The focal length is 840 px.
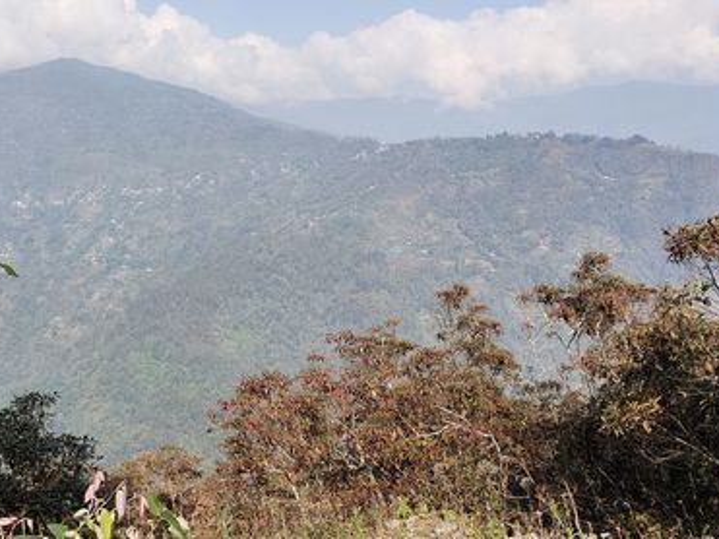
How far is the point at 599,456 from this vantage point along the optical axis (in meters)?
8.51

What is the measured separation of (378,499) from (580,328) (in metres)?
5.09

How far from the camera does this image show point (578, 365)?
12.6m

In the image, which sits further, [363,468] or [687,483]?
[363,468]

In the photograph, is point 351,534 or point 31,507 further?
point 31,507

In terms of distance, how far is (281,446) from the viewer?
12994mm

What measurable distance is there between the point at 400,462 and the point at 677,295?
5211mm

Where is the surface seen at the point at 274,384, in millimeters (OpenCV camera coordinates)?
(-1439, 1940, 14005)

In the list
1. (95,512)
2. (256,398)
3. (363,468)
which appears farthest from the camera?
(256,398)

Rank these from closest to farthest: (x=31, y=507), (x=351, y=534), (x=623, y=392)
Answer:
1. (x=351, y=534)
2. (x=623, y=392)
3. (x=31, y=507)

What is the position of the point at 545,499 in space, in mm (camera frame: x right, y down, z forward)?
(1567, 1943, 7199)

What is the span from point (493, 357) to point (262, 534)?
8721mm

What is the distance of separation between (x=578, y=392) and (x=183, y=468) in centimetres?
748

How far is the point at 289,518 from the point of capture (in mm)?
8510

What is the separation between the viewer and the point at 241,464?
12656 millimetres

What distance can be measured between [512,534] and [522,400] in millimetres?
5609

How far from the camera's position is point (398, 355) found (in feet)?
51.2

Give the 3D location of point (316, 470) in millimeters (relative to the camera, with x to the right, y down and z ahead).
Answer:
(-629, 2935, 12220)

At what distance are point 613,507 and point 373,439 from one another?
4949 millimetres

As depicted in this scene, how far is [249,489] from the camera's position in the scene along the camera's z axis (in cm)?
1222

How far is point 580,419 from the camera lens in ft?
29.8

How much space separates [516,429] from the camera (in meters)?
10.4

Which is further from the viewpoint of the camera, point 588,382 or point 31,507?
point 588,382
